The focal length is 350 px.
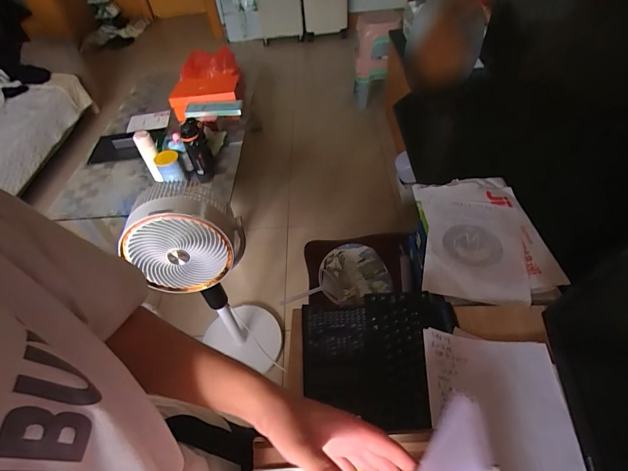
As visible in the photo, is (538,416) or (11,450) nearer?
(11,450)

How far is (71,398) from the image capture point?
212 mm

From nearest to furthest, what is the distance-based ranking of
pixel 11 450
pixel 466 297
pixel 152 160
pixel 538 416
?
pixel 11 450, pixel 538 416, pixel 466 297, pixel 152 160

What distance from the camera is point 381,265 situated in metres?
1.02

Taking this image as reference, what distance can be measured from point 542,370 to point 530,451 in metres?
0.12

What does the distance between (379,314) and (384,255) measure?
410mm

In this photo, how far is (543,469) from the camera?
49.1cm

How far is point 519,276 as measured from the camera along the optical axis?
0.73 m

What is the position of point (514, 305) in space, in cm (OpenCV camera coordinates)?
(39.0, 13.6, 67.8)

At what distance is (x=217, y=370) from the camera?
0.32 m

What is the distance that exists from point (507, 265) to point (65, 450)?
793mm

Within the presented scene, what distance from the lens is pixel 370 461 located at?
31.3 centimetres

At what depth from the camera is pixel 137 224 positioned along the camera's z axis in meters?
0.82

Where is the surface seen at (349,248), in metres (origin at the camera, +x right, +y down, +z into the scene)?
(0.109, 0.041, 1.061)

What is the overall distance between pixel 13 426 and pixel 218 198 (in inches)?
32.92

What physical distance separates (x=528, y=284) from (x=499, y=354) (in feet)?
0.67

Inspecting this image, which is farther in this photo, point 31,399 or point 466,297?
point 466,297

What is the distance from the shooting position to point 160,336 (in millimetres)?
345

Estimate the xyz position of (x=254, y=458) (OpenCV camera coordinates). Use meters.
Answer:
(-0.076, 0.288, 0.449)

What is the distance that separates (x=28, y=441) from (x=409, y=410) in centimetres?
49.8

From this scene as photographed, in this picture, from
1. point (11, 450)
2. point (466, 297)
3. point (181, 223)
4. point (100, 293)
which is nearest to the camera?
point (11, 450)

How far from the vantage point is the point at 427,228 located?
0.85 metres

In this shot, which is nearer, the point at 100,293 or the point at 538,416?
the point at 100,293
